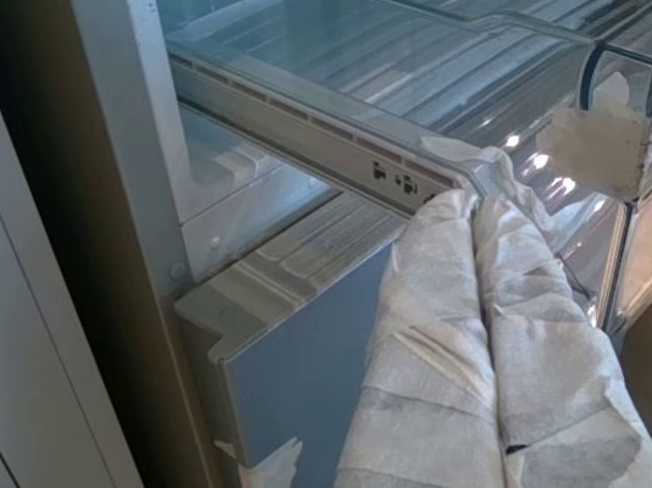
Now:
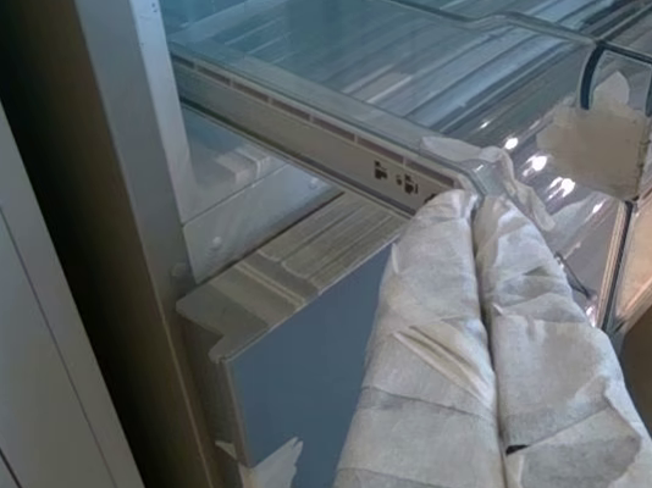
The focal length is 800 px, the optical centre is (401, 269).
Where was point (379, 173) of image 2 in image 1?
[377, 173]
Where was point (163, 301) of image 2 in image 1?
[161, 302]
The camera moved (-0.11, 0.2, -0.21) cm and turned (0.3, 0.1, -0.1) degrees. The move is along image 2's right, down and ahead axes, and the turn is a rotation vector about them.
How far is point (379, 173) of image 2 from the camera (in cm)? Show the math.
Same point in image 1: (377, 173)
Lens distortion: small
Corrected for the turn = (377, 173) rotated by (-0.3, -0.1, 0.1) degrees = (376, 177)
Disparity in y = 177 − 173 = 4 px, too small to triangulate
Depth by eye ≈ 37.9 cm
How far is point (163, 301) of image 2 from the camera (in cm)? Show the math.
Same point in image 1: (161, 302)
Lens distortion: small
Corrected for the turn = (161, 302) rotated by (-0.3, -0.1, 0.1) degrees = (159, 306)
Disparity in y = 306 − 301 = 5 px, too small to triangulate
Depth by eye ≈ 44.2 cm
